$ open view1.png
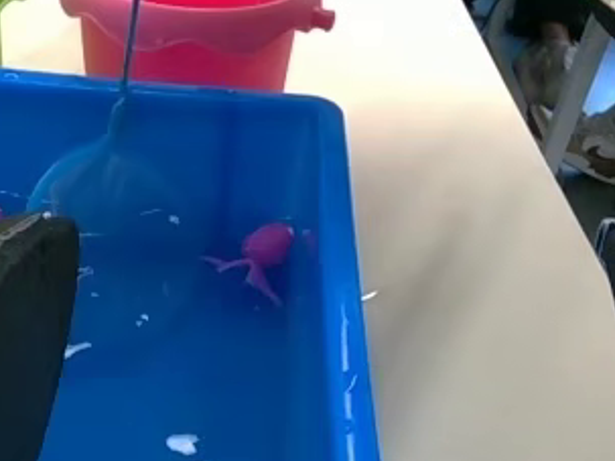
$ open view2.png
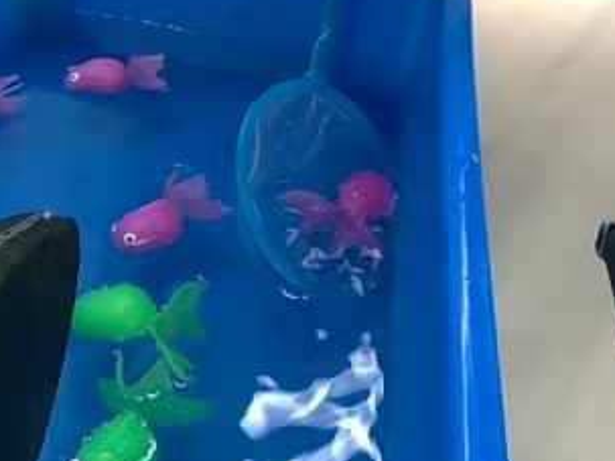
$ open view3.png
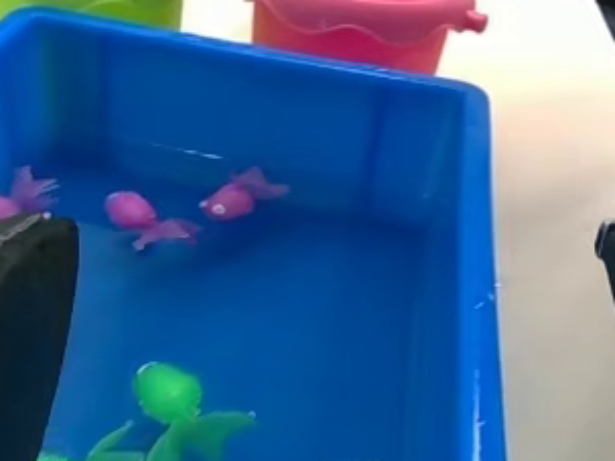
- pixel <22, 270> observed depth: 7.9 cm
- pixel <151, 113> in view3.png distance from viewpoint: 32.7 cm
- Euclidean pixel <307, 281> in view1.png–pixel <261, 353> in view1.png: 4.0 cm
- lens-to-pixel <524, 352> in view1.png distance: 31.6 cm
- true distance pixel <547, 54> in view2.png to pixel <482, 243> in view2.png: 25.6 cm
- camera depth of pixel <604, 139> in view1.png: 158.4 cm
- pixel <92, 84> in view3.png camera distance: 32.5 cm
